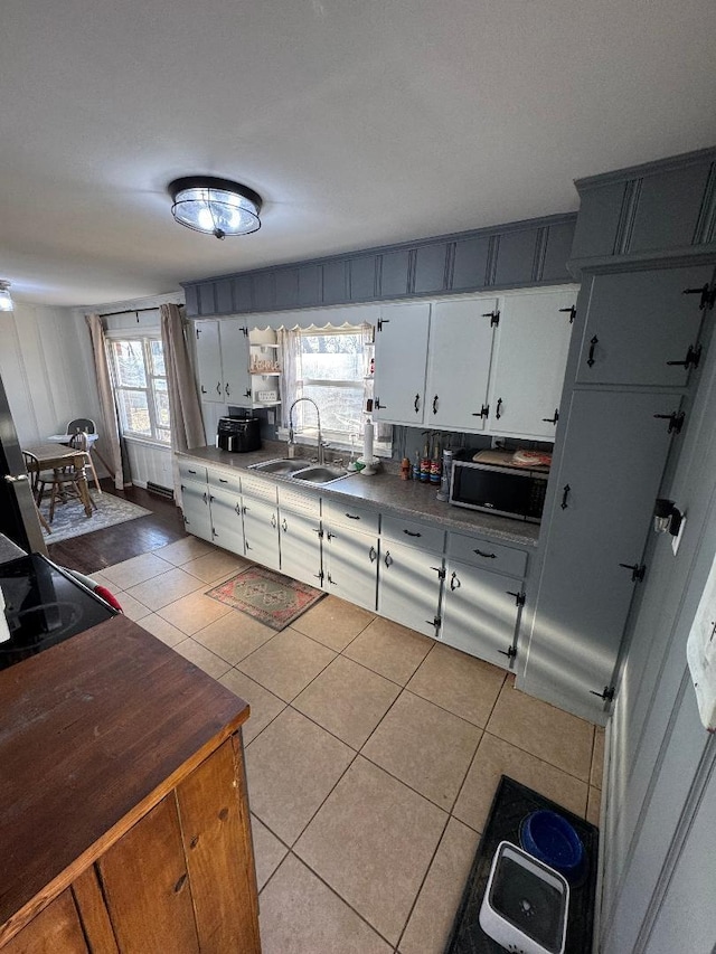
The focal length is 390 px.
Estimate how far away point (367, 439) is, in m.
2.91
